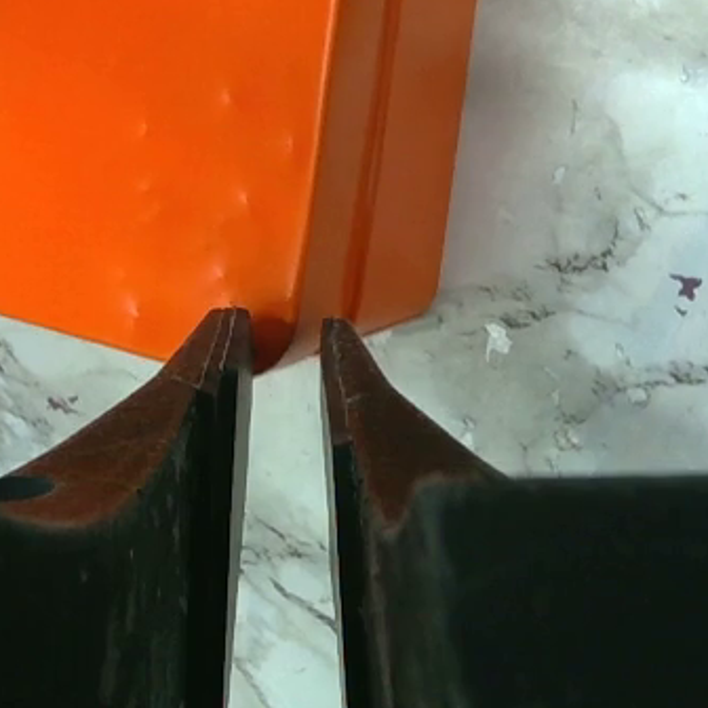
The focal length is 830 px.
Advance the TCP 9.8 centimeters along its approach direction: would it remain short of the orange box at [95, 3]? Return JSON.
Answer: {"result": false}
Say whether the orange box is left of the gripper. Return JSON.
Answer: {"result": true}
